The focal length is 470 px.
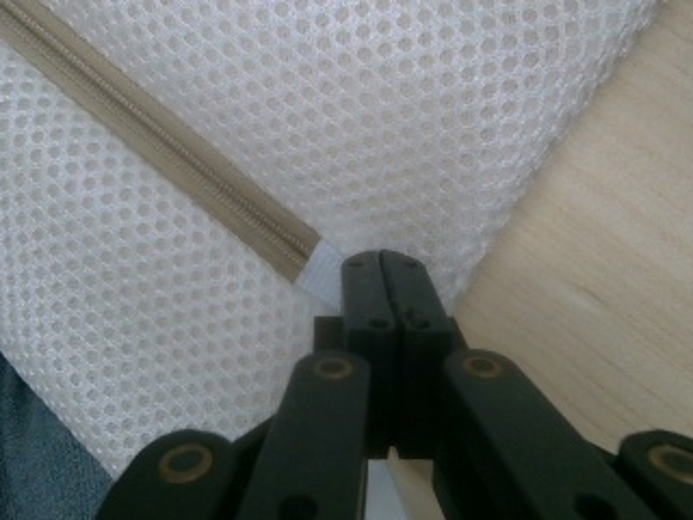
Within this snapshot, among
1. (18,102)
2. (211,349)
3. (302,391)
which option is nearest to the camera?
(302,391)

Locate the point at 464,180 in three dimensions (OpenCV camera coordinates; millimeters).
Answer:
(25, -17, 101)

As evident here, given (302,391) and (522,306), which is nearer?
(302,391)

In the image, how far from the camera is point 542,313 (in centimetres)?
10.9

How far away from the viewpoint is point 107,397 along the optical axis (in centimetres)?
9.8

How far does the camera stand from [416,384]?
0.227 feet

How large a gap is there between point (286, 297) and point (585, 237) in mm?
68

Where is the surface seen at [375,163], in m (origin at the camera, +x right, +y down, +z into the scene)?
(0.006, -0.021, 0.104)

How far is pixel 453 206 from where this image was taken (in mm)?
102

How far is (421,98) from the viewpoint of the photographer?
0.103m

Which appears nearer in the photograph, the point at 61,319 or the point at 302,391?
the point at 302,391

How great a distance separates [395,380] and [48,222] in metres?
0.098

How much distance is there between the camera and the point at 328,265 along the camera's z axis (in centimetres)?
9.7

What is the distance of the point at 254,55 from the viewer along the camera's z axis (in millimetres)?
108

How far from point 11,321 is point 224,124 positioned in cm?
6.7

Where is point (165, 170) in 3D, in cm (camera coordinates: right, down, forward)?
(-4.3, -2.2, 11.1)

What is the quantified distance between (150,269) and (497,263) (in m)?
0.077

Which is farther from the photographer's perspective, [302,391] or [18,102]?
[18,102]

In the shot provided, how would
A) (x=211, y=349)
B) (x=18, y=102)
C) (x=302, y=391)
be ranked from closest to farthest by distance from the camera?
(x=302, y=391) → (x=211, y=349) → (x=18, y=102)

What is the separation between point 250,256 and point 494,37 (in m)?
0.072

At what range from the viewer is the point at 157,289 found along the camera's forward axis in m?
0.096

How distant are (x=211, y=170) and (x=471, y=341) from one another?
74 millimetres

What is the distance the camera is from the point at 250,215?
111mm
